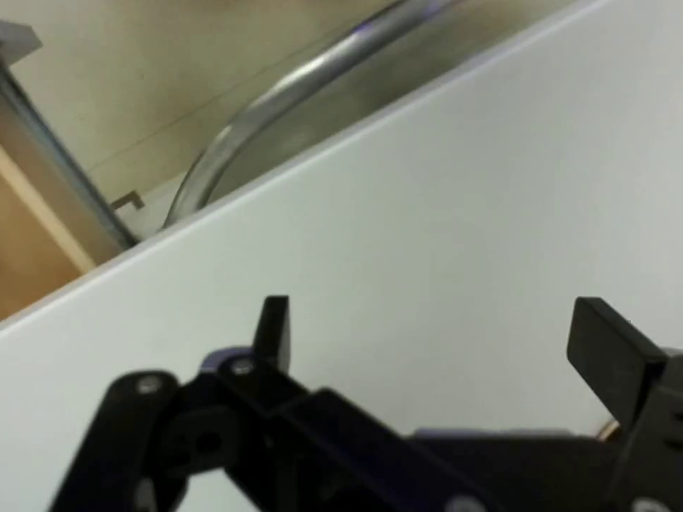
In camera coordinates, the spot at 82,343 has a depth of 34.2 cm.
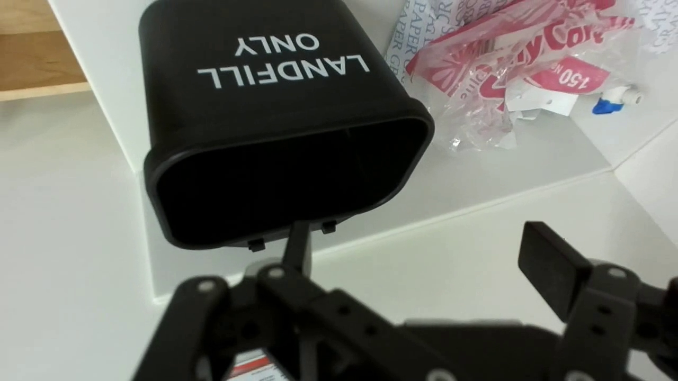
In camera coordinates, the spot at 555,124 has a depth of 57.6 cm.
